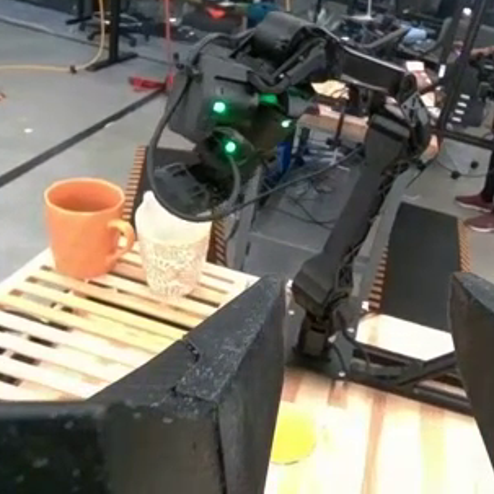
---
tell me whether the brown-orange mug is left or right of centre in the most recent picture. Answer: left
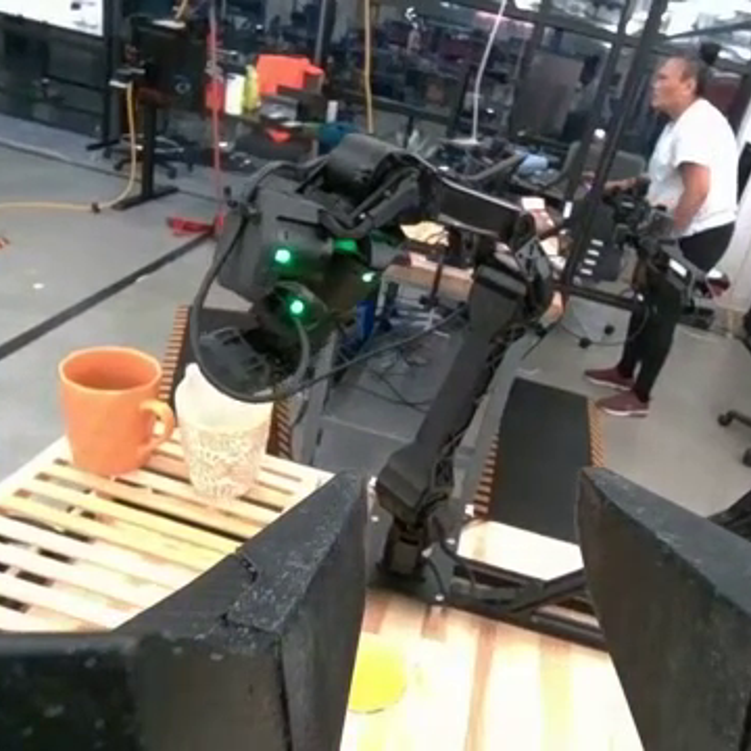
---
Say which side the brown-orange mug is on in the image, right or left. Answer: left
